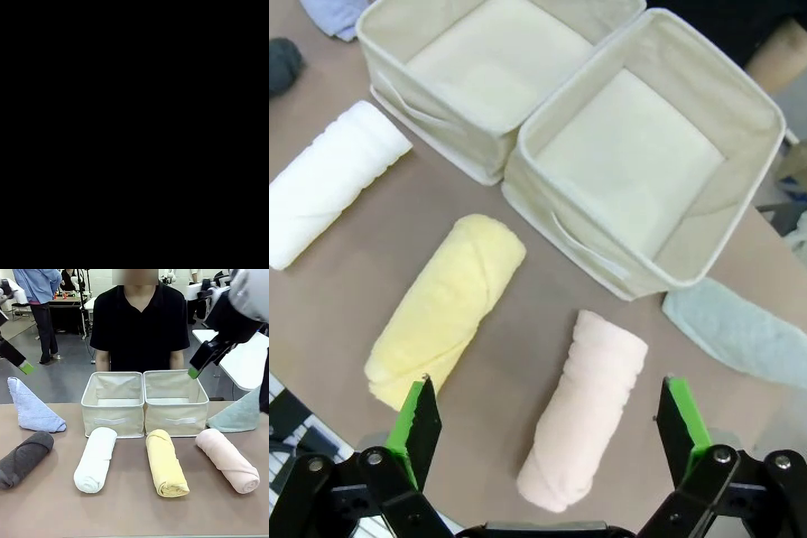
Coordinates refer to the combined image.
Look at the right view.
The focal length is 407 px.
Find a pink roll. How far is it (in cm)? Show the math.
Location: (583, 409)
Endpoints: (548, 402), (617, 429)
Apparent span = √((617 - 548)² + (429 - 402)²) = 74 px
True span ≈ 8.2 cm
Distance = focal length × true span / apparent span = 407 × 8.2 / 74 = 45.1 cm
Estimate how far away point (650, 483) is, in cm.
49.0
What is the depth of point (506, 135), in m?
0.355
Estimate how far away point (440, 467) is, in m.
0.444
